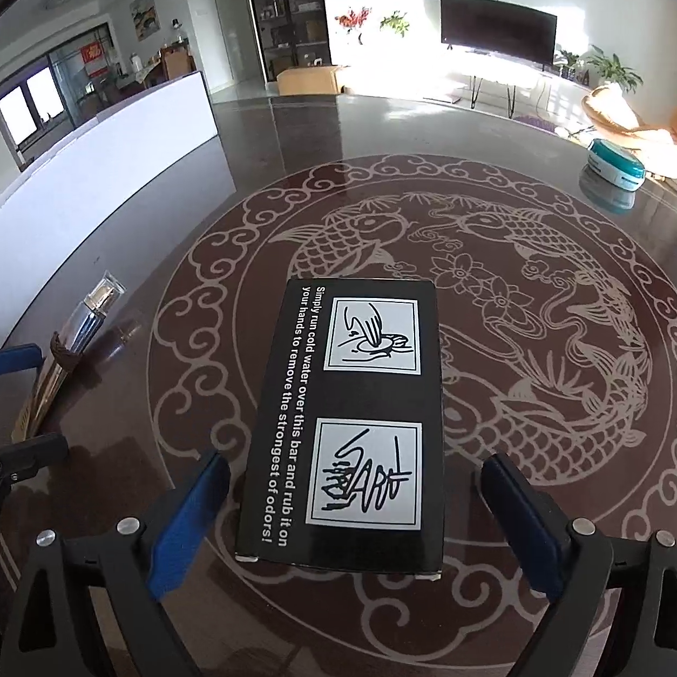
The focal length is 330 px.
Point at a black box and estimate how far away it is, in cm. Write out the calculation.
Position in the image: (352, 425)
Endpoints: (258, 415), (442, 430)
Span in pixels = sqrt((442 - 258)**2 + (430 - 415)**2) = 185 px
Actual span ~ 5.6 cm
Distance = focal length * actual span / span in pixels = 330 * 5.6 / 185 = 10.0 cm
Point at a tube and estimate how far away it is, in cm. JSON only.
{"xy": [76, 338], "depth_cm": 14.8}
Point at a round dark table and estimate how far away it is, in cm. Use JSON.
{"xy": [589, 479], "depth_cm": 10.9}
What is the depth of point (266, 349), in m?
0.15
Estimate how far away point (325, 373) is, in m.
0.10
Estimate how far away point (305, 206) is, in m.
0.21
